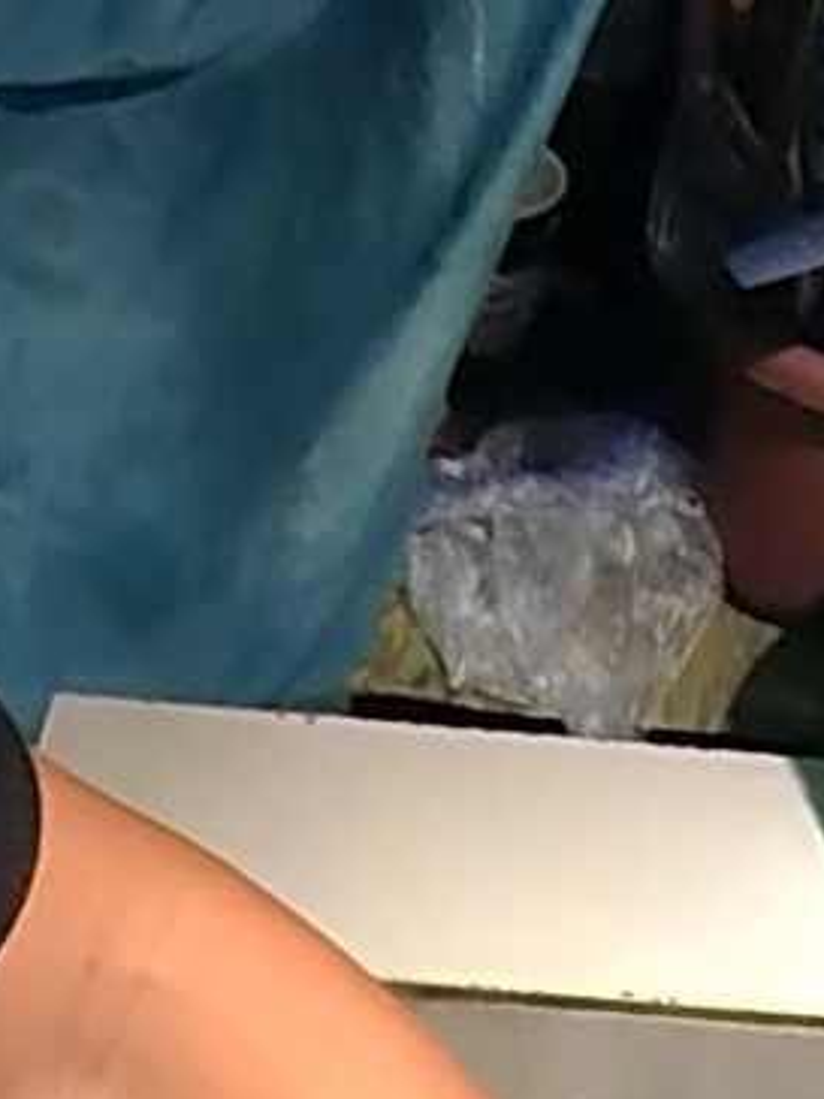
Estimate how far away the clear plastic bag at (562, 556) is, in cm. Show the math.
Opposite edges: (579, 413), (579, 735)
True size ≈ 15.2 cm
Apparent size = 735 - 413 = 322 px
Focal length ≈ 1830 px
Depth = focal length · true size / apparent size = 1830 · 15.2 / 322 = 86.4 cm
